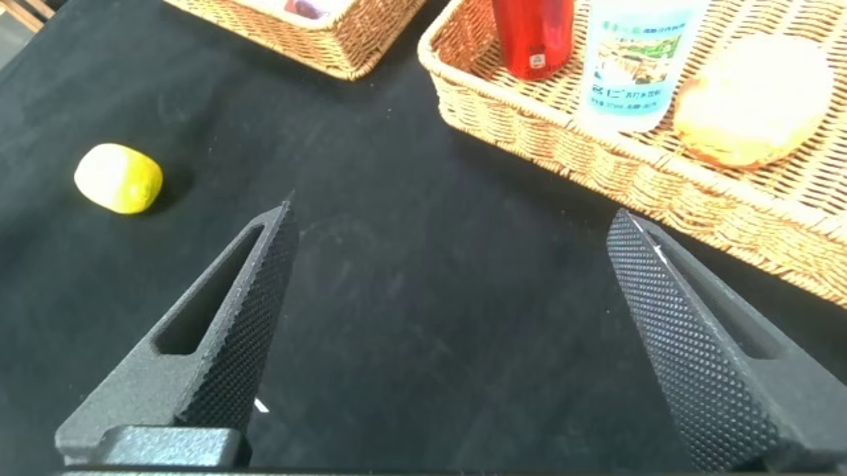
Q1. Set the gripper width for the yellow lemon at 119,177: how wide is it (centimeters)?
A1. 7.4

